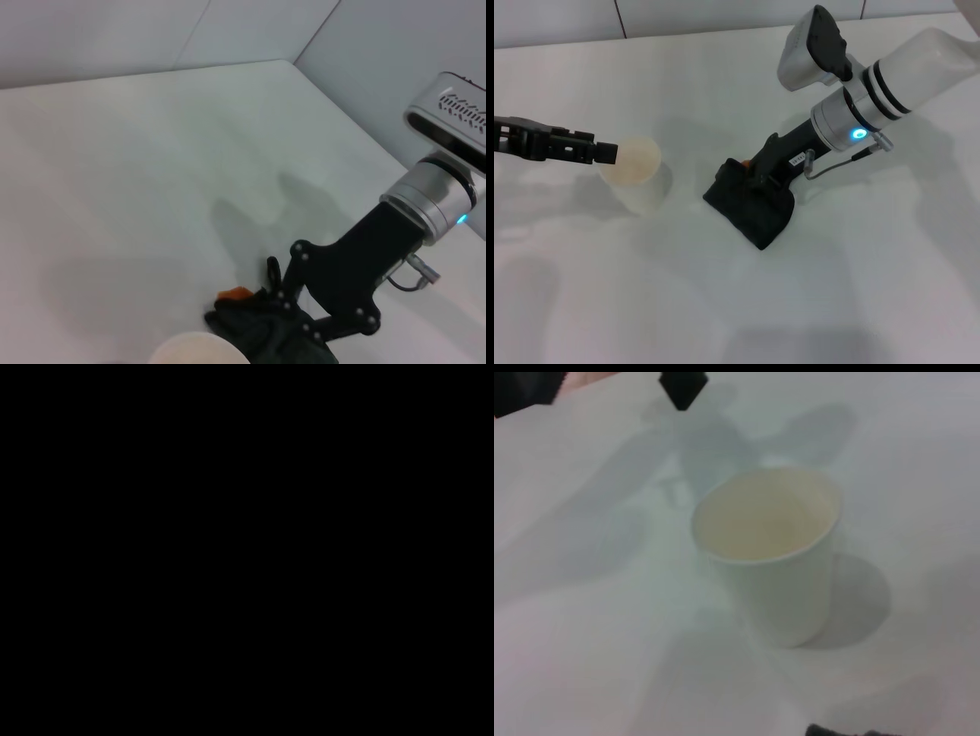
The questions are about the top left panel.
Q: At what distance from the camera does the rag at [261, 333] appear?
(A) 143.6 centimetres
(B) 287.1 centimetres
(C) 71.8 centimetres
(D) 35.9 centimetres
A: D
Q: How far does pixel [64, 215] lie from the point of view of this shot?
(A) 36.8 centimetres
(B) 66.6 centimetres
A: A
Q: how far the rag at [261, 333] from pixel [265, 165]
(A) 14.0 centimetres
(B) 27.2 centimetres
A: B
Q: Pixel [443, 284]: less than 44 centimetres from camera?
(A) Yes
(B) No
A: B
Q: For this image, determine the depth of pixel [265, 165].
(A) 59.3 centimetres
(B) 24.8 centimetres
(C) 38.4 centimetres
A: A
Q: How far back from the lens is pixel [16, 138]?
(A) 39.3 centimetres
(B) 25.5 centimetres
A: A
